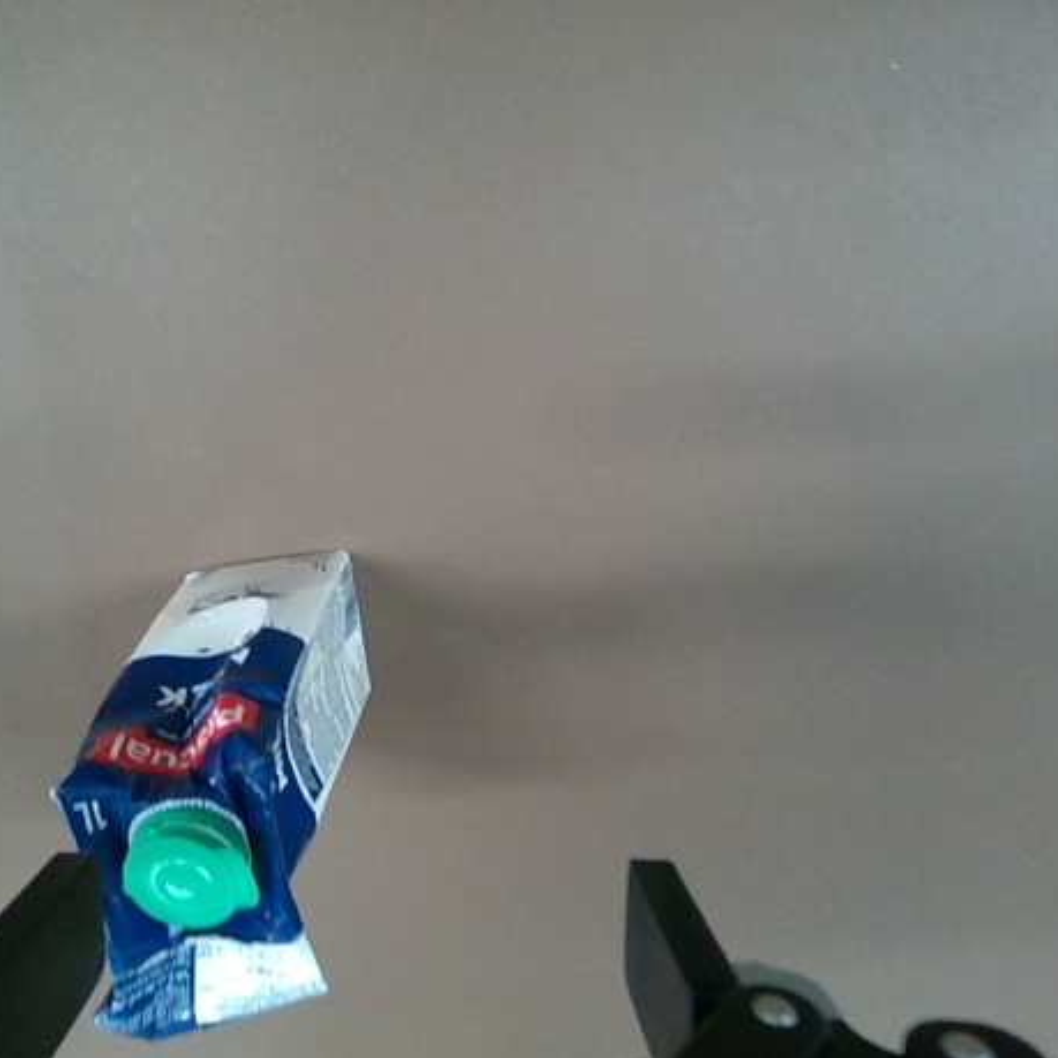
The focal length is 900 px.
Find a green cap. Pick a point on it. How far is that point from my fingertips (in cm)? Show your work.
Where the fingertips would meet: at (373, 881), depth ≈ 16.4 cm
Green cap: at (187, 865), depth ≈ 22.0 cm
Ahead = object depth - fingertip depth = 22.0 - 16.4 = 5.6 cm
Right of the fingertips ≈ -5.0 cm
Down from the fingertips ≈ 1.7 cm
Total distance = √(ahead² + right² + down²) = √(5.6² + (-5.0)² + 1.7²) = 7.7 cm
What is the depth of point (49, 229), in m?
0.359
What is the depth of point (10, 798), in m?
0.435
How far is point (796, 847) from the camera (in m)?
0.451
